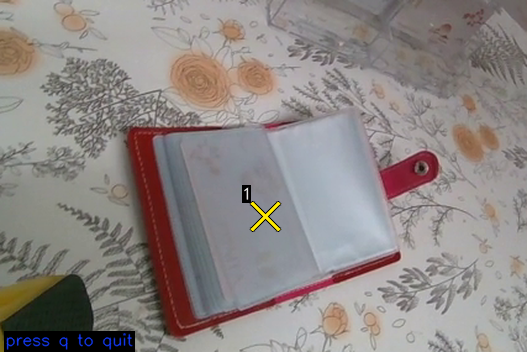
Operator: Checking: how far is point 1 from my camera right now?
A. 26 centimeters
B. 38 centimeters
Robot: A
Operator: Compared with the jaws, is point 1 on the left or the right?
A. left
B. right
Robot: A
